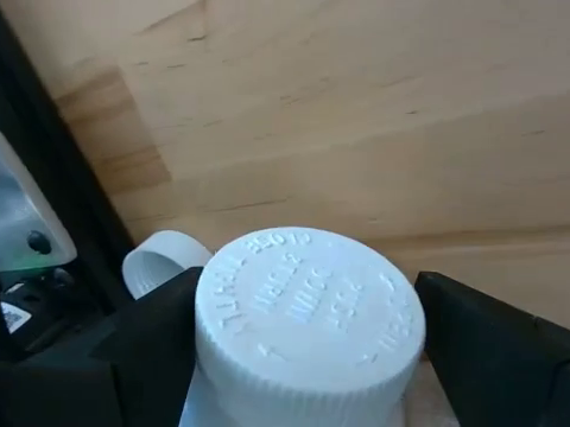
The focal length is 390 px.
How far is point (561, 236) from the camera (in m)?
0.093
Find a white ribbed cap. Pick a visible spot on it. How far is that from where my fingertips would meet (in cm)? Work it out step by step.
Where the fingertips would meet: pixel (310, 284), depth ≈ 11.0 cm
White ribbed cap: pixel (306, 311), depth ≈ 8.4 cm
Forward = object depth - fingertip depth = 8.4 - 11.0 = -2.6 cm
Right of the fingertips ≈ -0.3 cm
Down from the fingertips ≈ 0.1 cm
Total distance = sqrt(forward^2 + right^2 + down^2) = sqrt((-2.6)^2 + (-0.3)^2 + 0.1^2) = 2.6 cm
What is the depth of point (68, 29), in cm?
11.6
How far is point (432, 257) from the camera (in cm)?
10.9
